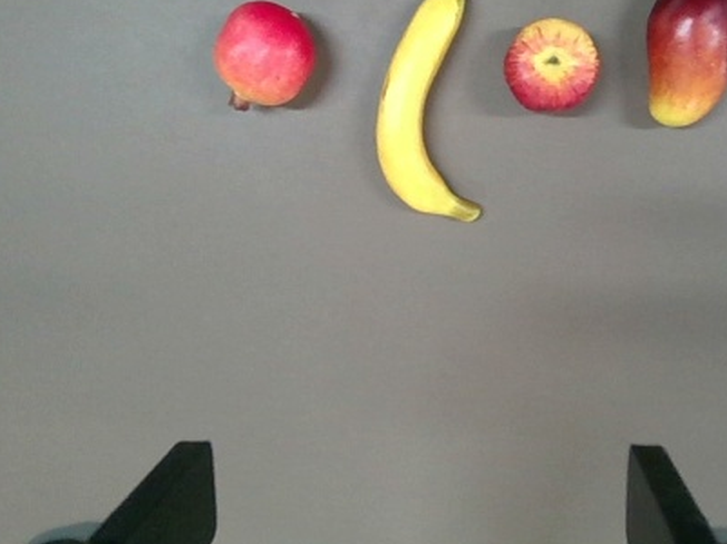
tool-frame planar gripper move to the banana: left: 3.3 cm, up: 5.8 cm
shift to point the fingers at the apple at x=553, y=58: right: 7.6 cm, up: 14.7 cm
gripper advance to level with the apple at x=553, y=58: 37.1 cm
